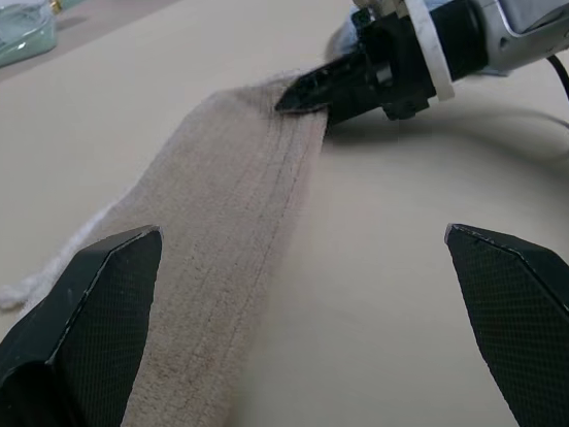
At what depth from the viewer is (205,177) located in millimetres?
249

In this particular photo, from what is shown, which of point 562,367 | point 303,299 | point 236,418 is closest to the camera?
point 562,367

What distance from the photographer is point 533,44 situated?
239 mm

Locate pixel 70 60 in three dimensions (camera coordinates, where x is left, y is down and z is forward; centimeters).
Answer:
(24.1, -17.3, 44.1)

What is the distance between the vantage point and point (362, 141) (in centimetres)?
28.0

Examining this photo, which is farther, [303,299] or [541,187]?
[541,187]

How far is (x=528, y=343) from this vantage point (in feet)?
0.237

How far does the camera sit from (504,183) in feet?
0.813

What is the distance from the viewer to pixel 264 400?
0.487 feet

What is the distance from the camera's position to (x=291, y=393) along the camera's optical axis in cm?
15.2

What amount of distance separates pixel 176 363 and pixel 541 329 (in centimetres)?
12.6

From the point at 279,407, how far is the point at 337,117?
199mm

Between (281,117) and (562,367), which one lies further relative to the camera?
(281,117)

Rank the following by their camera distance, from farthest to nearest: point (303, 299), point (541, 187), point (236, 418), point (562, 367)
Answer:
1. point (541, 187)
2. point (303, 299)
3. point (236, 418)
4. point (562, 367)

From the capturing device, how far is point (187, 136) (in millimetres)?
288

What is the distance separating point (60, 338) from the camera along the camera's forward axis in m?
0.057

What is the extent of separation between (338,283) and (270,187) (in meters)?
0.079

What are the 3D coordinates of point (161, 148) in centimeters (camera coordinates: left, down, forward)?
(8.6, -4.6, 28.0)

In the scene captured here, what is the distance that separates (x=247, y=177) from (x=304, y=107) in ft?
0.249

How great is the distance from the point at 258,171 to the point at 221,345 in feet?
0.399

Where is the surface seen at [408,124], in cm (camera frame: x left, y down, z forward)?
(-9.0, -6.5, 29.6)

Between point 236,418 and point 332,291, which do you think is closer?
point 236,418
